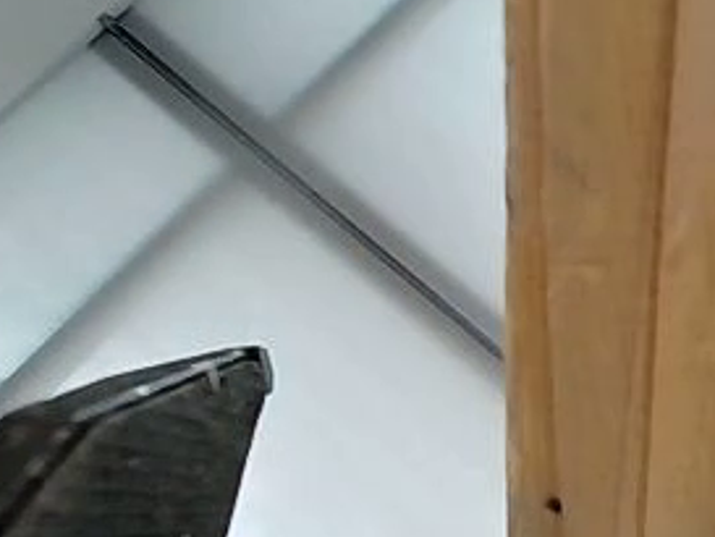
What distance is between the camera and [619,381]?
0.065m

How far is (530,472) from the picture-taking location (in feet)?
0.238

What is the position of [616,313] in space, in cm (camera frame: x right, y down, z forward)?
(2.1, 0.3, 6.3)

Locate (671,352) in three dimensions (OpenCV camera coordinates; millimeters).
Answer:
(26, 7, 62)

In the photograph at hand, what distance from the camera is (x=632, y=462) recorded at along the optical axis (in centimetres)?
6.7

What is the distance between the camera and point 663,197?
5.8 centimetres

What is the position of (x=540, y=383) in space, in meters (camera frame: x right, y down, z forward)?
(0.016, 0.010, 0.069)

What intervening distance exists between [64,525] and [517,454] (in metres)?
0.038

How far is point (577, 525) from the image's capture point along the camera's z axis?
0.236ft

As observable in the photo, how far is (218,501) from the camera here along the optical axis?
0.092 metres

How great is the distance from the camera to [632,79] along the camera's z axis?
5.7 centimetres

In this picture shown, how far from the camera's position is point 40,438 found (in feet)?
0.241

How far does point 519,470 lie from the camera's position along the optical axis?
0.073 metres
